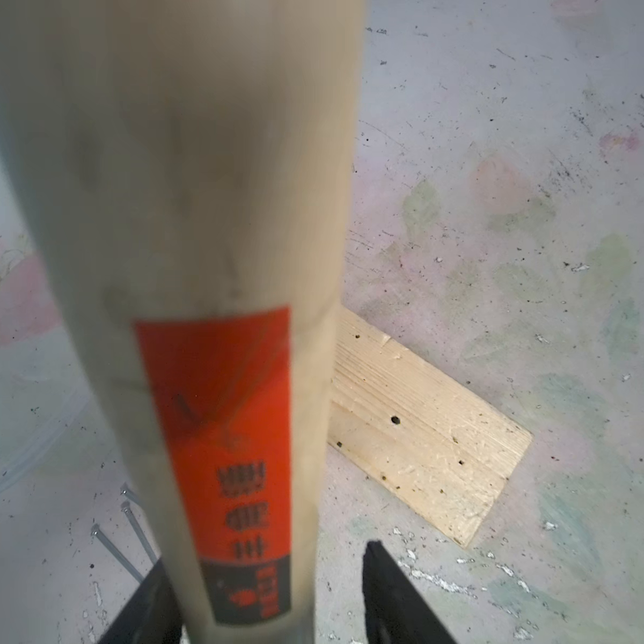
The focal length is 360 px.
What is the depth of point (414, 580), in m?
0.246
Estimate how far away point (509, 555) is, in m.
0.241
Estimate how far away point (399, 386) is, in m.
0.231
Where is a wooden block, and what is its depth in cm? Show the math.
Position in the image: (419, 432)
Endpoints: (371, 476), (442, 372)
Apparent size = sqrt((442 - 371)^2 + (476 - 372)^2) = 126 px
Real size: about 7.6 cm
Distance = focal length * real size / apparent size = 360 * 7.6 / 126 = 21.7 cm
